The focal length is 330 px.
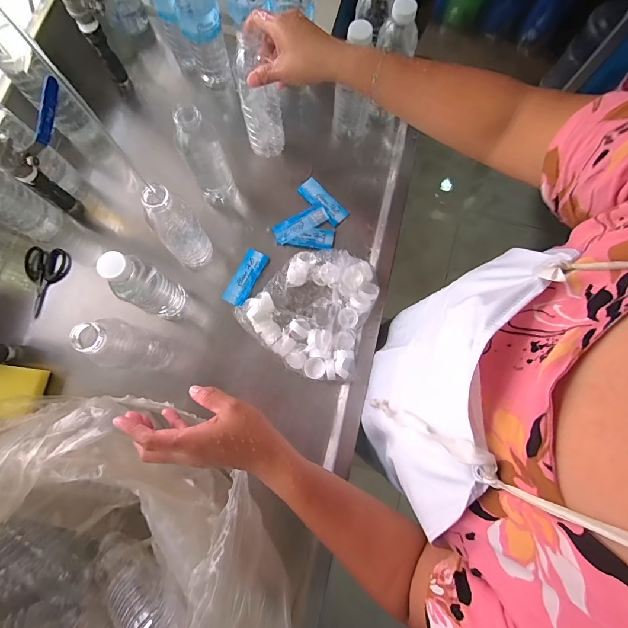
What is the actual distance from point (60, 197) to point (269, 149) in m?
0.335

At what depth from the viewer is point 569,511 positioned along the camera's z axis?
17.9 centimetres

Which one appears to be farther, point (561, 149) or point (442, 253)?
point (442, 253)

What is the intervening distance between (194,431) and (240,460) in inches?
2.05

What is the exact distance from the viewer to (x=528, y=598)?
0.618ft

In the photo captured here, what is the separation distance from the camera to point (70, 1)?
46.1 centimetres

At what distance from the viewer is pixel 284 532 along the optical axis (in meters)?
0.473

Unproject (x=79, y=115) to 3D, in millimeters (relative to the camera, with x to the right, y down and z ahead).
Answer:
(-379, -322, 541)

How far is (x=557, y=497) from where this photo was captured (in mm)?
185

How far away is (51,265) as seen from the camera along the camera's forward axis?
525mm

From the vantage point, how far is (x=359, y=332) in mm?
526

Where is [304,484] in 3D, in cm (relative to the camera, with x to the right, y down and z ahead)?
(-1.0, 17.0, 33.2)

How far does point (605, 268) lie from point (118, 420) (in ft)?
1.307

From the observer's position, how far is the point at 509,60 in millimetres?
1573

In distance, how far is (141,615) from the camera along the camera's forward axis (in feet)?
1.134

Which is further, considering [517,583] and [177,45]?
[177,45]

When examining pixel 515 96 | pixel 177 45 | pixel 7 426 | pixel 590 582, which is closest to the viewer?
pixel 590 582

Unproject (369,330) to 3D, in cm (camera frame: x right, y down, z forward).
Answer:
(8.6, 2.5, 52.0)

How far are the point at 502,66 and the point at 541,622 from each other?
83.66 inches

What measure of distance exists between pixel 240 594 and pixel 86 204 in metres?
0.647

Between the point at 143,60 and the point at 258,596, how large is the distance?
0.894m

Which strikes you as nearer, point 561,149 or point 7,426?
point 561,149

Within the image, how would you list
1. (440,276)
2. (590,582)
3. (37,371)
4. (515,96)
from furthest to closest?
(440,276)
(37,371)
(515,96)
(590,582)
